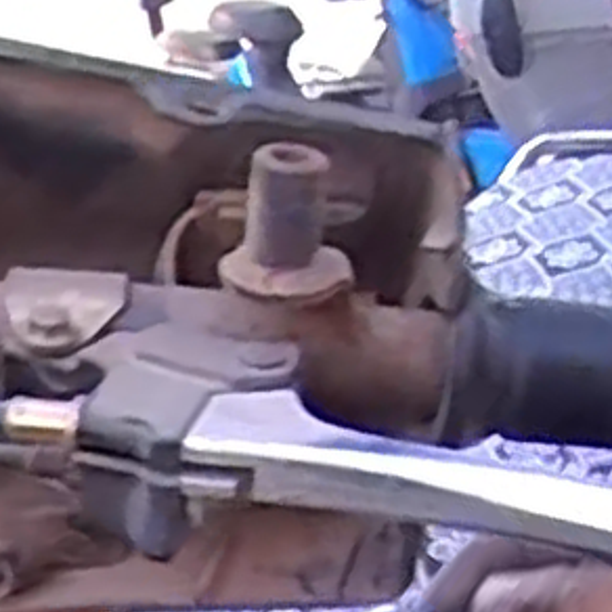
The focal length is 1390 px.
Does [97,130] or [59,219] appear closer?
[97,130]

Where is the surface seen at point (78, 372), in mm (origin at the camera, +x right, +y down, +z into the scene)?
(-44, 13, 273)

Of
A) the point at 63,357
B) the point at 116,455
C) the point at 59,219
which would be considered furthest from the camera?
the point at 59,219

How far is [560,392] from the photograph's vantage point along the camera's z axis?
301 mm

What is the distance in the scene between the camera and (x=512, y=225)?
109.1cm

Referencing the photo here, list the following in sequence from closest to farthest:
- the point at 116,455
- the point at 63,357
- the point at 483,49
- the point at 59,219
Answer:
the point at 116,455
the point at 63,357
the point at 59,219
the point at 483,49

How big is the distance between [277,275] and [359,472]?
45 millimetres

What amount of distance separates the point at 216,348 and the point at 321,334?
26 millimetres

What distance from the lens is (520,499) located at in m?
0.242

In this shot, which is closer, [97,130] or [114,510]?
[114,510]

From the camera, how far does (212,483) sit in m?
0.248

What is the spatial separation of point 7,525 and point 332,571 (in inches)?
2.92

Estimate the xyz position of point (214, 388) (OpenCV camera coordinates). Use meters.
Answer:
(-0.017, 0.016, 0.264)

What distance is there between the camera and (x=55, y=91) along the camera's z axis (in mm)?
285

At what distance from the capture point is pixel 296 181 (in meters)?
0.261

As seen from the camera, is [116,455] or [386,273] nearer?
[116,455]

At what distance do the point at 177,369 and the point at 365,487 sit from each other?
4.6 centimetres

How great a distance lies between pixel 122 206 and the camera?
31.3 cm

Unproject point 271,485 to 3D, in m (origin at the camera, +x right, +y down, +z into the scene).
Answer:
(-0.006, 0.032, 0.249)

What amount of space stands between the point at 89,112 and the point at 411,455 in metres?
0.100

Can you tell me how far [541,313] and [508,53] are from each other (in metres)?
0.972

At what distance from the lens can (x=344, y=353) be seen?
0.293 m

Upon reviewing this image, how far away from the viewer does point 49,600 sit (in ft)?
1.042
